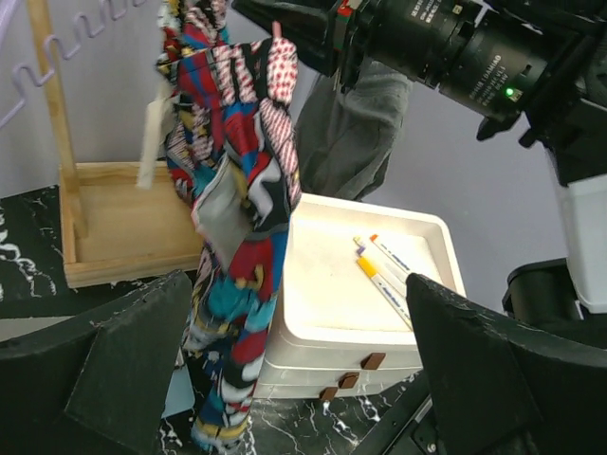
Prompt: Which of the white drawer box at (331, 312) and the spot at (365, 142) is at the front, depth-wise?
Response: white drawer box

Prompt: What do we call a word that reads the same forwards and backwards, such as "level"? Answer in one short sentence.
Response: It is called a palindrome.

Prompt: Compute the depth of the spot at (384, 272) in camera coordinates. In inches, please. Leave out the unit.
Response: 20.2

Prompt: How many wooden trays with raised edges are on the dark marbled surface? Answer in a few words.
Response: One wooden tray

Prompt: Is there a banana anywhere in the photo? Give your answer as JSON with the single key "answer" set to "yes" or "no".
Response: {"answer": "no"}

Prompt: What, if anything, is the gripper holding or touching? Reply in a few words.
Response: A colourful patterned cloth

